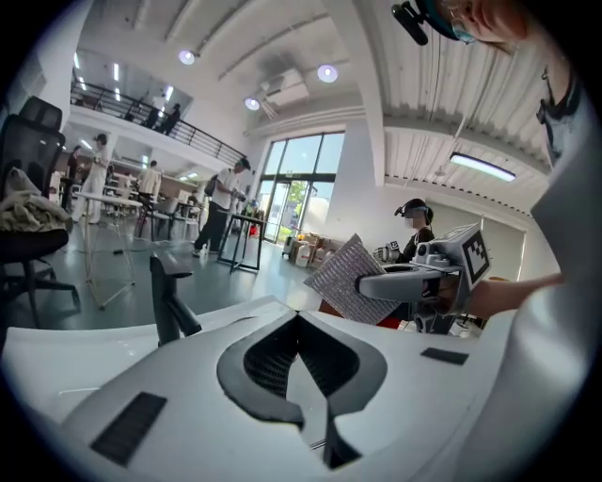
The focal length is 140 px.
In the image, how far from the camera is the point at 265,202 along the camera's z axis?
5.34m

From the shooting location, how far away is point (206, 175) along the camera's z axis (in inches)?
198.81

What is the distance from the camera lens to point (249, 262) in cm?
222.0

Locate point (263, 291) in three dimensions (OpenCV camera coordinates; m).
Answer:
(-0.374, 0.609, 1.515)

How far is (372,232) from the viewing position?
10.392ft

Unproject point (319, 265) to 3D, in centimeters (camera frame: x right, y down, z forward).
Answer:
(50.6, 65.3, 316.7)

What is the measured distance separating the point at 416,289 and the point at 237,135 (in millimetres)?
7191

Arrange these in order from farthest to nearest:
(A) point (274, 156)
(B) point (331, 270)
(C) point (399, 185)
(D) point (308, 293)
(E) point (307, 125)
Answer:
1. (A) point (274, 156)
2. (E) point (307, 125)
3. (C) point (399, 185)
4. (D) point (308, 293)
5. (B) point (331, 270)

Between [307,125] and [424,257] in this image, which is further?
[307,125]

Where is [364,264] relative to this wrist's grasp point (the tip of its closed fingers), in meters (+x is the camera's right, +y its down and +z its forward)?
(0.071, -0.022, 0.046)

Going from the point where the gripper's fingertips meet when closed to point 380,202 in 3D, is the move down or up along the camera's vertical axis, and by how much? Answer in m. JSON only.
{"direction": "up", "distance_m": 0.901}

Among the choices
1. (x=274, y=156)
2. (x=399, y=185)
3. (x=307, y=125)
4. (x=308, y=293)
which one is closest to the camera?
(x=308, y=293)

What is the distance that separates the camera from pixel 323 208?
13.830ft

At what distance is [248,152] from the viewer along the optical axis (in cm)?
563.5

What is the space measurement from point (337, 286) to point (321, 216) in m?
4.15

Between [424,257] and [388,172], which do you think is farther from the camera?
[388,172]

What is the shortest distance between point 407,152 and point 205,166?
20.321 feet

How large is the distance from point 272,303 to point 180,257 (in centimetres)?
195.3

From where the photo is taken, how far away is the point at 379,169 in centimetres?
249.6

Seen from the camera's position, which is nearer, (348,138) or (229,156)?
(348,138)

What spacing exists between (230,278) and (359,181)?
12.016 ft

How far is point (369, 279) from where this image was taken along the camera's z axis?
0.14 m

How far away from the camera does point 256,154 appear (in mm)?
5418

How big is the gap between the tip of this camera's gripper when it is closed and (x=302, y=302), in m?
1.54

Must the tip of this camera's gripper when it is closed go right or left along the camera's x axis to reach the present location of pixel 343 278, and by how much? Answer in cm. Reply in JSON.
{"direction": "right", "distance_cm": 4.8}

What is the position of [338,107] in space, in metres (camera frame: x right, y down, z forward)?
(1.255, -3.962, 3.348)

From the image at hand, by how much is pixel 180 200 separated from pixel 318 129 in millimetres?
4850
